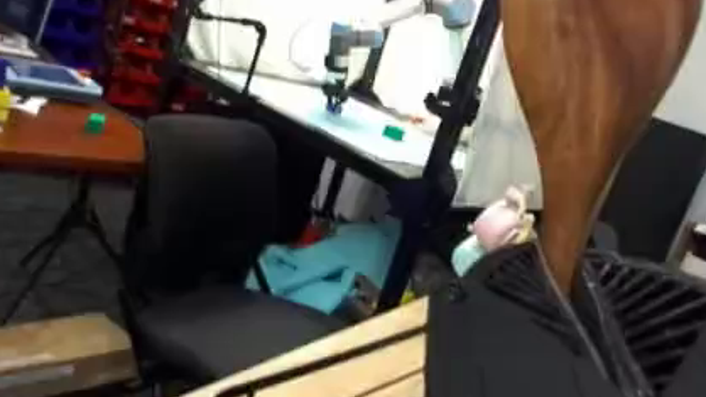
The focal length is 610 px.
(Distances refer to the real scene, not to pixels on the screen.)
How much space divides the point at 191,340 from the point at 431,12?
5.011ft

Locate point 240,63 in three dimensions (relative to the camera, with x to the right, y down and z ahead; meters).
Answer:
(-0.415, -0.507, 2.375)

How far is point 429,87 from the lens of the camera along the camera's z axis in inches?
101.48

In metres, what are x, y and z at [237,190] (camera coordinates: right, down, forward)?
(-0.270, -0.020, 1.494)

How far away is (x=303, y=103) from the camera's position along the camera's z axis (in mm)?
2224

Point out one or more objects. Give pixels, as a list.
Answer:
- spoon (600, 49)

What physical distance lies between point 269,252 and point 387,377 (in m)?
1.669

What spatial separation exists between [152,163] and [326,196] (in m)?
1.925

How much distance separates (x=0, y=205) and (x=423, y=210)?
6.723ft

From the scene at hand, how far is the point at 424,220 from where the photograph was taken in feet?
5.137

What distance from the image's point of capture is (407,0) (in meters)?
2.294

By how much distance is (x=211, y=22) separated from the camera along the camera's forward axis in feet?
7.634

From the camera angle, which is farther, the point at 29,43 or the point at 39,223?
the point at 39,223

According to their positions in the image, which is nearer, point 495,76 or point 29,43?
point 495,76

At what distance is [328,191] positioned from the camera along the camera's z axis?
126.21 inches

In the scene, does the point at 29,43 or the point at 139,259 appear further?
the point at 29,43

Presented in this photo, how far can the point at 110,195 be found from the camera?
3.191m

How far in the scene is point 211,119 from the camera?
5.039 ft
